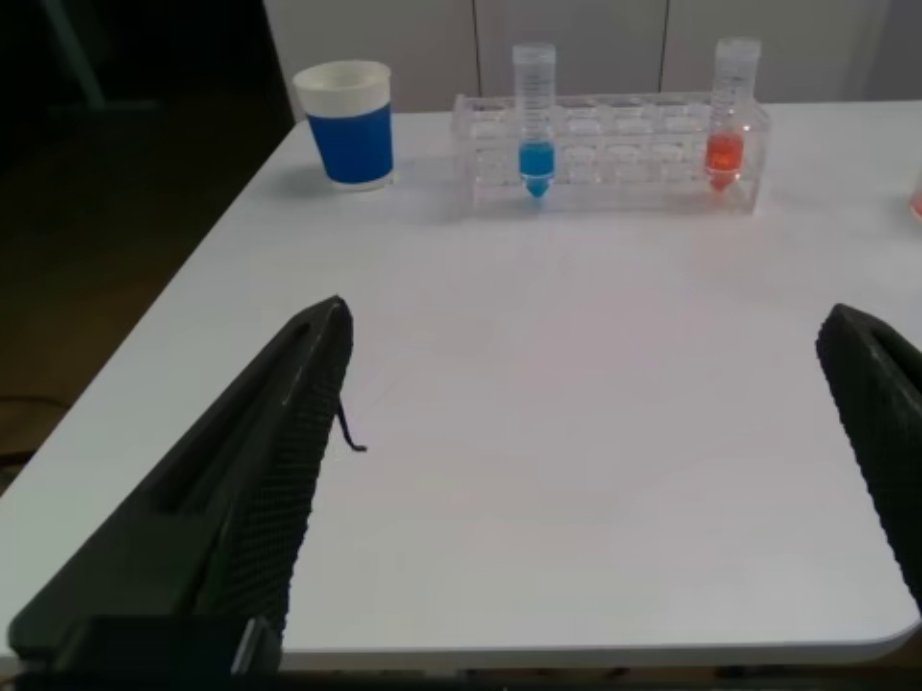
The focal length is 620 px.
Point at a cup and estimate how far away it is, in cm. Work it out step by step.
Location: (356, 156)
Edge pixels: (340, 62), (345, 189)
Span in pixels = √((345 − 340)² + (189 − 62)²) = 127 px
Real span ≈ 10.6 cm
Depth = focal length × real span ÷ span in pixels = 620 × 10.6 ÷ 127 = 51.7 cm
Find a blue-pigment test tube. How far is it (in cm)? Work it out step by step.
Location: (531, 54)
Edge pixels: (533, 45), (533, 196)
Span in pixels = 196 − 45 = 151 px
Real span ≈ 10.9 cm
Depth = focal length × real span ÷ span in pixels = 620 × 10.9 ÷ 151 = 44.8 cm
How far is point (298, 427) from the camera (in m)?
0.092
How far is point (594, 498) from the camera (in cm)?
29.5
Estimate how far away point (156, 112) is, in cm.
282.4
